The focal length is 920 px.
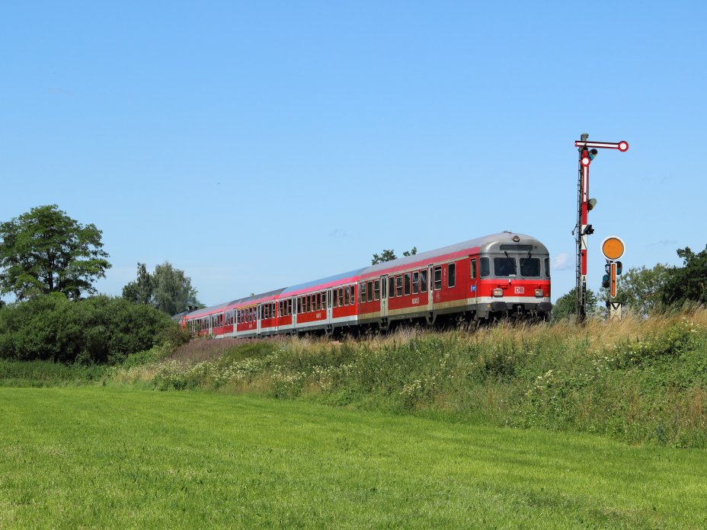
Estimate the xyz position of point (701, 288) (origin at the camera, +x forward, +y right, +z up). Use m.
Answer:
(72.57, 27.42, -1.89)

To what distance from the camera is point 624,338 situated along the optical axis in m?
18.7

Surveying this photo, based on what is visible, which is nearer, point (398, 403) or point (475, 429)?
point (475, 429)

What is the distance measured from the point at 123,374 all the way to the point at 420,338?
1545 cm

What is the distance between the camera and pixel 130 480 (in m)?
9.34

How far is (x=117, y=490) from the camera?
874 cm

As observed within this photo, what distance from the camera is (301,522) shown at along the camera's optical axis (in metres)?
7.66

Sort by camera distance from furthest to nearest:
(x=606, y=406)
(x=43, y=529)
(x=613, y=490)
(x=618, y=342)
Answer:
(x=618, y=342)
(x=606, y=406)
(x=613, y=490)
(x=43, y=529)

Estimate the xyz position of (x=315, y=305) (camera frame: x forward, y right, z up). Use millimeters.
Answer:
(45857, -1911, -2026)

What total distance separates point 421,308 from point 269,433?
18922mm

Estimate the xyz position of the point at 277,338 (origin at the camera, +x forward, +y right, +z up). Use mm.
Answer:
(37552, -3083, -2991)

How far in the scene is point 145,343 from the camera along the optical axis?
145ft

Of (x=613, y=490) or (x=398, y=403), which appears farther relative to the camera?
(x=398, y=403)

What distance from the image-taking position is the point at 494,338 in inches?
871

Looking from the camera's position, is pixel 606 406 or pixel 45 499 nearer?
pixel 45 499

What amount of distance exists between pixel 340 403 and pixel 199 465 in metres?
10.8

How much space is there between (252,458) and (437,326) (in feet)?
69.9

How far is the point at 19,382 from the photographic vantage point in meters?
36.7

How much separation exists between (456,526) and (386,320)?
2871cm

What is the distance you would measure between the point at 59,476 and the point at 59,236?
68381 millimetres

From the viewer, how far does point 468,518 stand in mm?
7900

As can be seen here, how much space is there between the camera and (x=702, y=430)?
13.7m

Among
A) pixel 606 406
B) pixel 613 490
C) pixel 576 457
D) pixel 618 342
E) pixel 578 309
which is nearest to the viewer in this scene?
pixel 613 490
